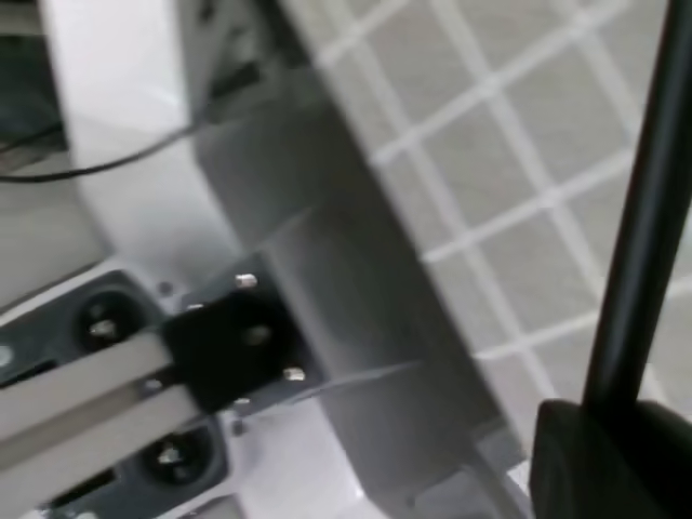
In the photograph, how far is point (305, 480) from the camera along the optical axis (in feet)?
1.632

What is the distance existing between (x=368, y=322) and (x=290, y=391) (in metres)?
0.126

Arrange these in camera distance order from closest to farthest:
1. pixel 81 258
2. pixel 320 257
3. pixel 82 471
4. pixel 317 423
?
pixel 82 471 → pixel 320 257 → pixel 317 423 → pixel 81 258

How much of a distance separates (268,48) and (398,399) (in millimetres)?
285

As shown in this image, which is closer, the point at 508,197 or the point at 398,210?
the point at 508,197

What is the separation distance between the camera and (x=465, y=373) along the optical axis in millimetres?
566

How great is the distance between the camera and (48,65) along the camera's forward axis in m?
1.118

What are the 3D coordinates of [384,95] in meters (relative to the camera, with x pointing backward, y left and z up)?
(-0.288, -0.022, 0.080)

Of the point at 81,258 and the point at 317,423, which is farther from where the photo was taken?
the point at 81,258

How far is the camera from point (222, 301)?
0.328 m

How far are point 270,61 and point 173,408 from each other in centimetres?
30.4

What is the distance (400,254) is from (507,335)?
27.7 cm

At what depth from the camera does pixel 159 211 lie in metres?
0.500

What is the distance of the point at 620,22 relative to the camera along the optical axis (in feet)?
0.778

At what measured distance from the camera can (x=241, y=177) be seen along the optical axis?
0.495m

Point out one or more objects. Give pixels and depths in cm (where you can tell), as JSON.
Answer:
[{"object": "black bracket", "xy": [233, 347], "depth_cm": 31.9}, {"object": "pen", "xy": [644, 226]}]

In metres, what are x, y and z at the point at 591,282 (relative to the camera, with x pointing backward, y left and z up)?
(-0.265, -0.103, -0.001)

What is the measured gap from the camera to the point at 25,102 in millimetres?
1067
